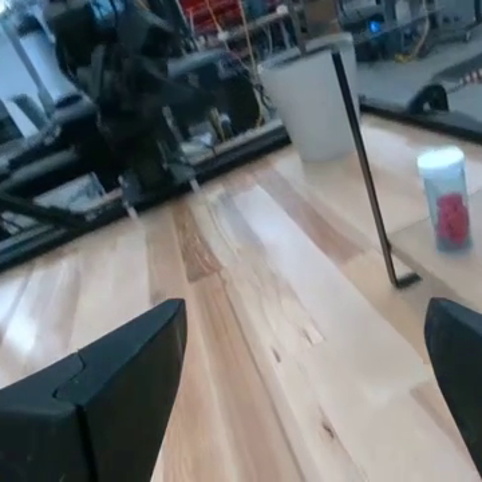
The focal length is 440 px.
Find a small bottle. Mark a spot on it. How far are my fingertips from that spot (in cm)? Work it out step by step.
Where the fingertips would meet: at (311, 318), depth ≈ 10.9 cm
Small bottle: at (442, 161), depth ≈ 25.1 cm
Forward = object depth - fingertip depth = 25.1 - 10.9 = 14.2 cm
Right of the fingertips ≈ 9.0 cm
Down from the fingertips ≈ -6.7 cm
Distance = sqrt(forward^2 + right^2 + down^2) = sqrt(14.2^2 + 9.0^2 + (-6.7)^2) = 18.1 cm
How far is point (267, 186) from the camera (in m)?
0.608
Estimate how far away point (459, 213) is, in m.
0.264
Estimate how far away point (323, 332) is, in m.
0.322
